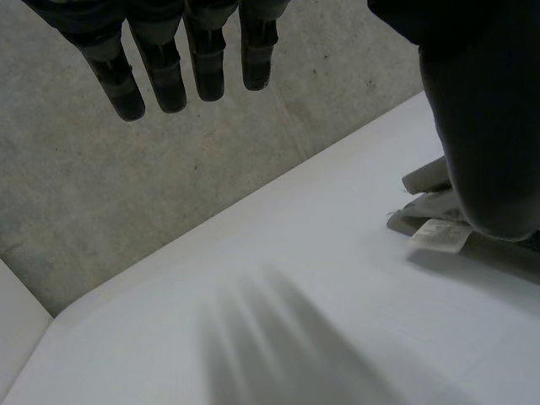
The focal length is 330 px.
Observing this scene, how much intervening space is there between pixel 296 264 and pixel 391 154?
0.248 meters

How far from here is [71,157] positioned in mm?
566

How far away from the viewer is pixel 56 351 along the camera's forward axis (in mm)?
430

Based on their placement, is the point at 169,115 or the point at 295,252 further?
the point at 169,115

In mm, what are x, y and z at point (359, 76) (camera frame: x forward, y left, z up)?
(711, -192, 278)

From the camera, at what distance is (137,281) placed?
518mm

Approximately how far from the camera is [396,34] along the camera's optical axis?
723 millimetres

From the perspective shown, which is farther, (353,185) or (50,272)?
(50,272)

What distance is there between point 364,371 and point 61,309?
60.4 cm

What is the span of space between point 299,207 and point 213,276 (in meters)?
0.154

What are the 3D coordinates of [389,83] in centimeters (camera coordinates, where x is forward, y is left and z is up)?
(73.7, -26.5, 27.4)

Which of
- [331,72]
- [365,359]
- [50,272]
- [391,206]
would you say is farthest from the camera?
[331,72]

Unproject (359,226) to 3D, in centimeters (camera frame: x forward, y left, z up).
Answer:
(33.5, -8.9, -2.1)

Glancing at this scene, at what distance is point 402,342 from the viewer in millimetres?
188

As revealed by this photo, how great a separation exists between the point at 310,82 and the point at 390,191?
1.280 feet

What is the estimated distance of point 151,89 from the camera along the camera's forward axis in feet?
1.921

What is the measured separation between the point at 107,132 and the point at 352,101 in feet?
1.616

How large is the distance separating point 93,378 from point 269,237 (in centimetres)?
23.7

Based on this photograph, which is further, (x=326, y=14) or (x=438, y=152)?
(x=326, y=14)

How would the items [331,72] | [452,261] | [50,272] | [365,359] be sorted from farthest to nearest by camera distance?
[331,72], [50,272], [452,261], [365,359]

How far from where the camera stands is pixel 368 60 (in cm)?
71.2

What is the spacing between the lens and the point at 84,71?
550 mm

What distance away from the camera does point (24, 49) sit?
0.520m
